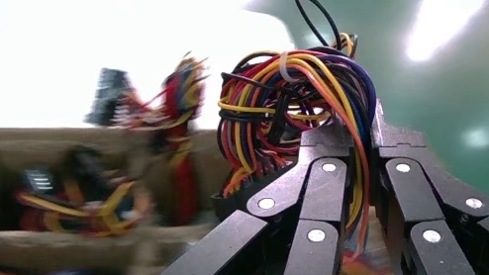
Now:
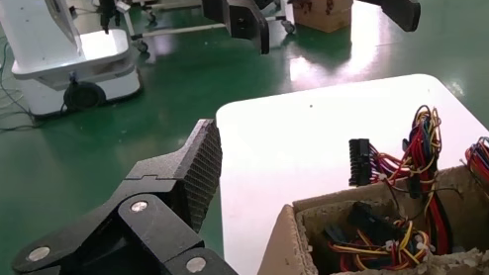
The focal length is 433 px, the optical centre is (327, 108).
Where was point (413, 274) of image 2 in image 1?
[111, 245]
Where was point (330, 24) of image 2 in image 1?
out of view
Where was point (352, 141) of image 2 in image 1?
[105, 71]
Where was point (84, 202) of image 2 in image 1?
out of view
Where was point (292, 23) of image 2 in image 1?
out of view
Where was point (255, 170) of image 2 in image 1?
[26, 71]
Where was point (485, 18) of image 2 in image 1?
out of view
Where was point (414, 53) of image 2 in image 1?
out of view
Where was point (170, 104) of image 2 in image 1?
out of view
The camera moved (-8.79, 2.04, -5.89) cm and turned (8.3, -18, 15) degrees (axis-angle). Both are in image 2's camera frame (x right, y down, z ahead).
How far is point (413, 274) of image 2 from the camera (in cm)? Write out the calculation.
Match in image 1: (111, 245)
Lens distortion: small
Without the rotation = (111, 245) rotated by (-8.3, 18, -15) degrees = (301, 336)
Shift in x = 301 − 413 = -112 px
Pixels from centre = 301 − 327 = -26 px
Depth = (focal length × move right − pixels from centre × move ahead) / shift = (433 × (-8.79) − (-26) × (-5.89)) / (-112) = (-3806.07 − 153.14) / (-112) = -3959.21 / (-112) = 35.4 cm
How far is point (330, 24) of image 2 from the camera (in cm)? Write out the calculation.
Match in image 1: out of view, so can't triangulate
Estimated depth ≈ 282.6 cm
